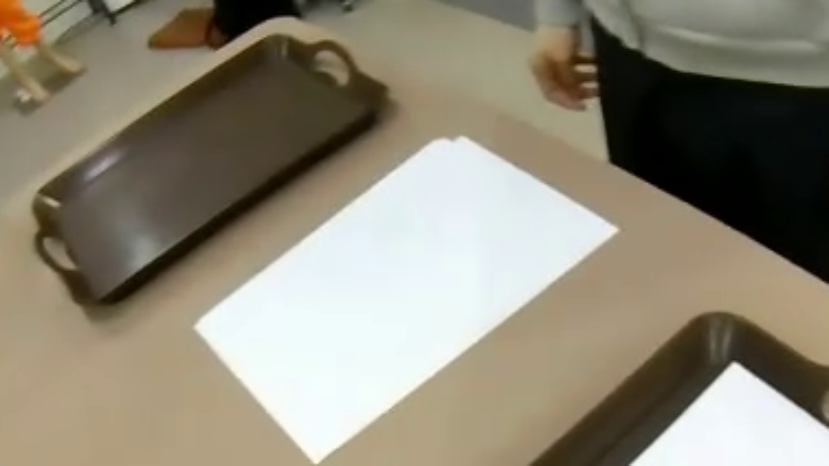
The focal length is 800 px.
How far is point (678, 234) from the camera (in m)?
0.591
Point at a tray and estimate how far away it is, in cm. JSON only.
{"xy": [271, 111], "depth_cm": 89.4}
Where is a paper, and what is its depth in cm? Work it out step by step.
Position in the image: (456, 240)
Opposite edges: (256, 394), (534, 179)
Size in pixels = sqrt((534 - 256)^2 + (394 - 179)^2) = 351 px
True size ≈ 30.4 cm
Depth = focal length * true size / size in pixels = 800 * 30.4 / 351 = 69.3 cm
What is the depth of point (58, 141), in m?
3.128
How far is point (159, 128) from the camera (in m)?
0.955
